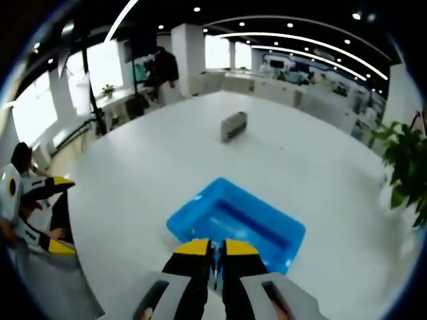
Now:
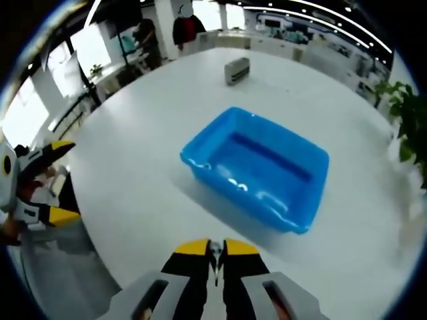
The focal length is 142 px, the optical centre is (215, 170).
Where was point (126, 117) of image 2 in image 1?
[125, 159]
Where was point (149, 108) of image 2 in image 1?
[147, 155]
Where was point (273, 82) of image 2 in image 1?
[269, 138]
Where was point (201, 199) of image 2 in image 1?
hidden
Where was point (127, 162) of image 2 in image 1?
[121, 208]
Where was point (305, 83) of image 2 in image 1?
[300, 135]
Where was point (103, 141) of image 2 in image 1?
[102, 178]
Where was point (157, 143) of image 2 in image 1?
[150, 197]
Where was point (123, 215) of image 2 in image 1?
[114, 256]
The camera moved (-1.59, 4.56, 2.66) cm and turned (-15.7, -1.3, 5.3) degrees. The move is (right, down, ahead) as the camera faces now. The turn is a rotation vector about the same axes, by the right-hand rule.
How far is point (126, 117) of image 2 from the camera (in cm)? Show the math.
Match in image 1: (125, 159)
Lens distortion: too large to triangulate
Depth by eye: about 33.1 cm
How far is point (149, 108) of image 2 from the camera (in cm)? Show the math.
Match in image 1: (147, 155)
Lens distortion: too large to triangulate
Depth by eye: about 33.7 cm
